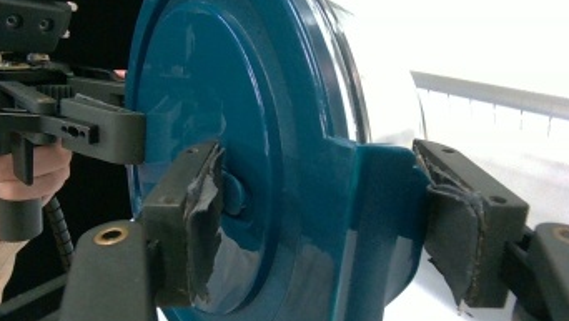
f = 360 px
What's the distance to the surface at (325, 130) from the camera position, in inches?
2.9 inches
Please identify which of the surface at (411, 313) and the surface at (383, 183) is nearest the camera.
The surface at (383, 183)
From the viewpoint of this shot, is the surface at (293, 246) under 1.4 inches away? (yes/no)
No
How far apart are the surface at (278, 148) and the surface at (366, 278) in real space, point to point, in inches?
1.4 inches
